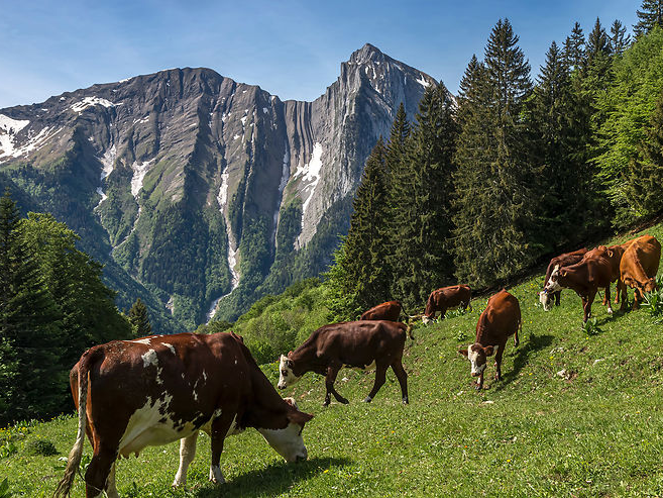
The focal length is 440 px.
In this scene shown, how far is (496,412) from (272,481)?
275 inches

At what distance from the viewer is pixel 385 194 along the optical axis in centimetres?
5551

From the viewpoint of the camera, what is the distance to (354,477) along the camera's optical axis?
26.3 feet

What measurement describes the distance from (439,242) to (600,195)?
56.7 feet

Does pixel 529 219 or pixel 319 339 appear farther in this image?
pixel 529 219

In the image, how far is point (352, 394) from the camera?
73.4ft

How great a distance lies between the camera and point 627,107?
144ft

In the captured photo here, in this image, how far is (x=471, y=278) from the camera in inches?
1728

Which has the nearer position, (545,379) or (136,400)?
(136,400)

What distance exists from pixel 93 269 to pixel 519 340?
5823cm

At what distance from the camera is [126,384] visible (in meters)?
7.22

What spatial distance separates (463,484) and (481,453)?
1.74m

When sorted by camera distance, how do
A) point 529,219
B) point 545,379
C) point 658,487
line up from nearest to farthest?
point 658,487
point 545,379
point 529,219

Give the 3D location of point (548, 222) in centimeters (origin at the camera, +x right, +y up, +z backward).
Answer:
(2239, 271, -4515)

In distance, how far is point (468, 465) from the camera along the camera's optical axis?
7.99 meters

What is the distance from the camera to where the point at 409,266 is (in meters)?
49.1

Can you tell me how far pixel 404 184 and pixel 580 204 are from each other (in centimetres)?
1861

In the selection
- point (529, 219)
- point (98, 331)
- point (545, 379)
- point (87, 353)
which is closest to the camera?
point (87, 353)

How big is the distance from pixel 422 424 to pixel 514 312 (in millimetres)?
9015

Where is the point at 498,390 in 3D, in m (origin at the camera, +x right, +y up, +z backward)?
(6.43, -5.45, -16.89)

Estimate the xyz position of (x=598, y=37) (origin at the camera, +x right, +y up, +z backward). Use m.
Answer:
(48.49, 38.22, -79.39)

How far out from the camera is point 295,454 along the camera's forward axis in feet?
30.9

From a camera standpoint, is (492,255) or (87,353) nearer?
(87,353)
